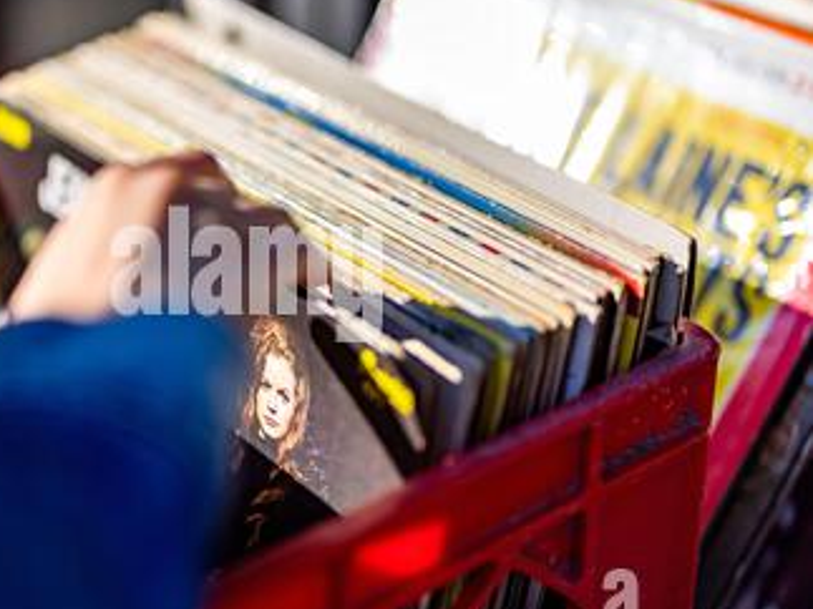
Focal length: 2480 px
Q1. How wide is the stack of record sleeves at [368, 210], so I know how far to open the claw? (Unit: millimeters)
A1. 300

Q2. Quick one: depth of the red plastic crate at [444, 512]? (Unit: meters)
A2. 1.041

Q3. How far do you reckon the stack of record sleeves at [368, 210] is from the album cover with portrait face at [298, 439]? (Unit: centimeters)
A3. 11.4

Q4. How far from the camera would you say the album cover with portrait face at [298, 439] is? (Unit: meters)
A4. 1.151

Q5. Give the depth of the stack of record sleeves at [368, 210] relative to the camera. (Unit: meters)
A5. 1.171

